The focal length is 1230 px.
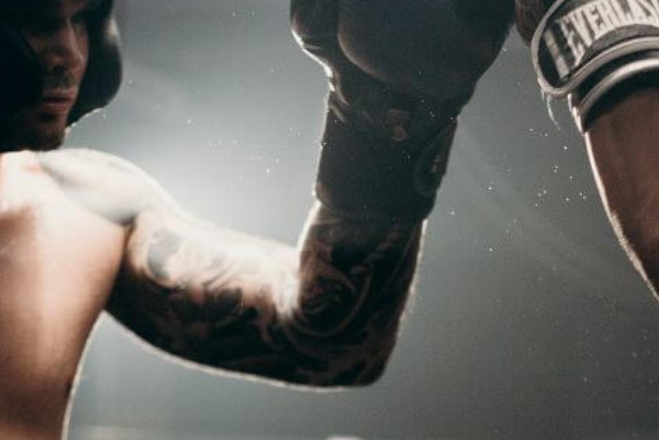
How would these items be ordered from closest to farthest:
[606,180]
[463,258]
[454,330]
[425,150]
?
[606,180]
[425,150]
[463,258]
[454,330]

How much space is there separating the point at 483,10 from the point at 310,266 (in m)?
0.42

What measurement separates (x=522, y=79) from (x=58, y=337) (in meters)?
0.87

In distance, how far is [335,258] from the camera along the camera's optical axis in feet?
5.45

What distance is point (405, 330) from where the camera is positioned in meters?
4.20

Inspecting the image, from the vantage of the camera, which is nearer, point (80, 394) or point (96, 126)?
point (96, 126)

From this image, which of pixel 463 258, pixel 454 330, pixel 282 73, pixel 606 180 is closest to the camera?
pixel 606 180

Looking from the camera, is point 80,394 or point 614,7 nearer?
point 614,7

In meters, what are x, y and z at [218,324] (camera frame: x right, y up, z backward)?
(-0.15, -0.14, -1.69)

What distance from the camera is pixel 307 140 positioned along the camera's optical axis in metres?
2.29

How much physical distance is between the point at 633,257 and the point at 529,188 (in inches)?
29.1

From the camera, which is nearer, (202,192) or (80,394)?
(202,192)

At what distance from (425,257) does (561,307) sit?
1.46ft

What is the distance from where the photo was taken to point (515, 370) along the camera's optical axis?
424cm

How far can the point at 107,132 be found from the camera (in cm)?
261

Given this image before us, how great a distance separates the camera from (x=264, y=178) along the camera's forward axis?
246cm

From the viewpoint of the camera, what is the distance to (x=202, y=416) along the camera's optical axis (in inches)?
201

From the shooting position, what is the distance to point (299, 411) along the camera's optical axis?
505 centimetres

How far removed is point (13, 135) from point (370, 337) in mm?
549

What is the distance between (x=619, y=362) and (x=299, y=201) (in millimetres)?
1449

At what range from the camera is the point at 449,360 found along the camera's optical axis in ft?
13.8

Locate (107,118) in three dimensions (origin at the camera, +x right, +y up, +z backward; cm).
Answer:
(-47, 21, -263)

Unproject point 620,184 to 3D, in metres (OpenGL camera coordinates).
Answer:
(0.26, 0.03, -1.08)
